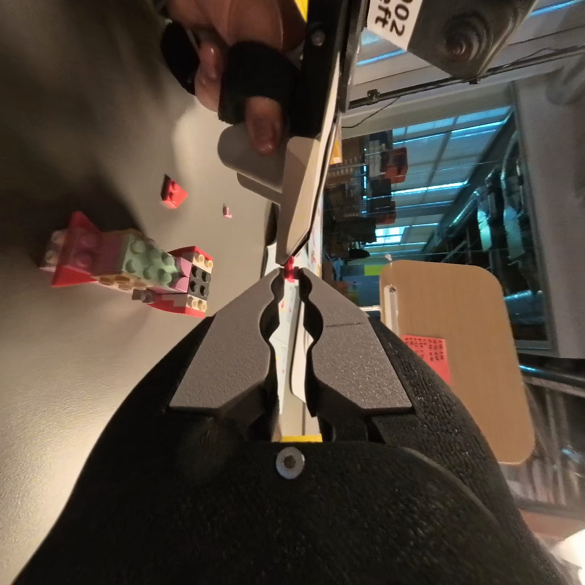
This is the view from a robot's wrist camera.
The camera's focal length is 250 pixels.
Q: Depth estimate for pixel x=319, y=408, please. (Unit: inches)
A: Around 2.9 in.
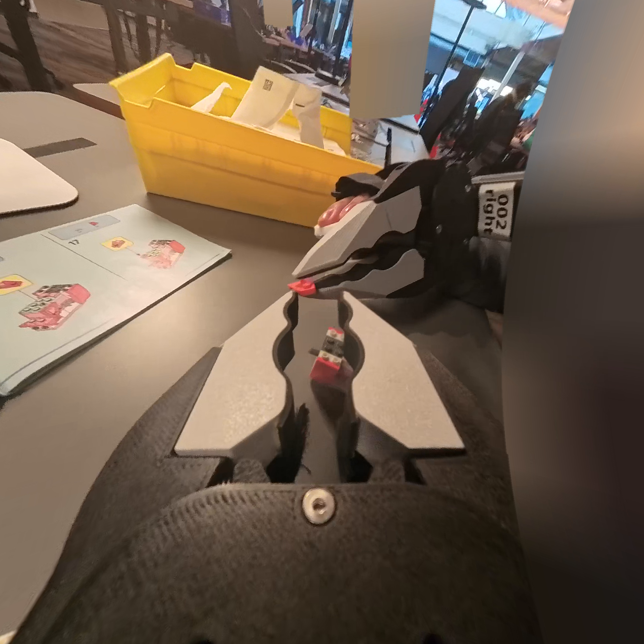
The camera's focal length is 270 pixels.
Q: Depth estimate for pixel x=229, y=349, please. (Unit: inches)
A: Around 3.7 in.
